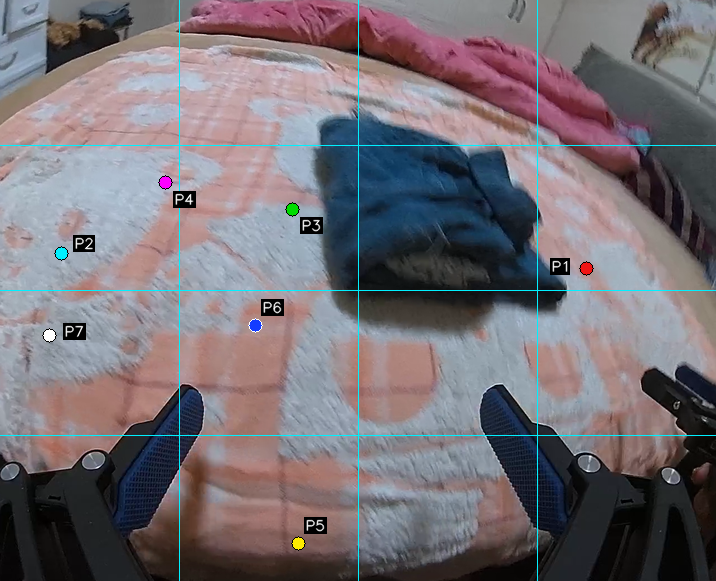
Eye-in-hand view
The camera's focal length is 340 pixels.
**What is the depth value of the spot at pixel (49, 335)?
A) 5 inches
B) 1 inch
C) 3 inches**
A

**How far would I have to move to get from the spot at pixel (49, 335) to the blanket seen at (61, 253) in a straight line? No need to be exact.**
2 inches

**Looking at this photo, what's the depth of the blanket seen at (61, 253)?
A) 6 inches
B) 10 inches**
A

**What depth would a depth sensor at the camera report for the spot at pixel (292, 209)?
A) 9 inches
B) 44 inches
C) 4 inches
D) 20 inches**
A

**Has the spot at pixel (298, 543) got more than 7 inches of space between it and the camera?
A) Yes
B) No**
B

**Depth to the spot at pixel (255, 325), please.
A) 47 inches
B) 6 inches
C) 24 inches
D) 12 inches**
B

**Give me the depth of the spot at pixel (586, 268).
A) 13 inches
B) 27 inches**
A

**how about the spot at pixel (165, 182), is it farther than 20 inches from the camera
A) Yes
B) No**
B

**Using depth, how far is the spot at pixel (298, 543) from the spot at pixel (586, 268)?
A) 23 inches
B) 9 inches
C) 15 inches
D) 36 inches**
C

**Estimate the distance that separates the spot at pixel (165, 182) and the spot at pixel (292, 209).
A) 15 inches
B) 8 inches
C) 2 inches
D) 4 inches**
D

